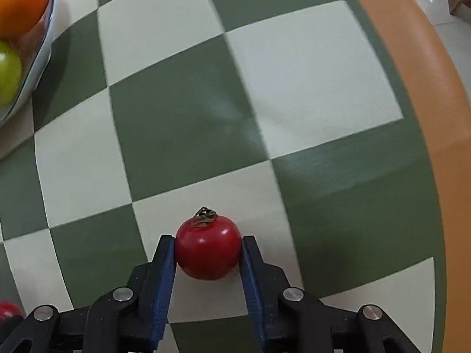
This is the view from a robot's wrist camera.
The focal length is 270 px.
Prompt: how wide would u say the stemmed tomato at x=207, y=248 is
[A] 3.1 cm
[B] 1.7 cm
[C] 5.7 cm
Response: [A]

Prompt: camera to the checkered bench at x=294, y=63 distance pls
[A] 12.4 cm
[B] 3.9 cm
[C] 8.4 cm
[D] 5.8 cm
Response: [A]

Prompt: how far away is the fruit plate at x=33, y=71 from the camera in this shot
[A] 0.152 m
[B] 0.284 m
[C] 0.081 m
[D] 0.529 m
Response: [A]

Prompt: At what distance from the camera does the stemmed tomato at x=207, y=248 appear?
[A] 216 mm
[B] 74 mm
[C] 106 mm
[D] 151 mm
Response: [C]

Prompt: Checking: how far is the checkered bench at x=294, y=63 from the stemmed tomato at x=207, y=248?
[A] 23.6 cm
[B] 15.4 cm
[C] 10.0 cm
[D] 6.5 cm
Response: [C]

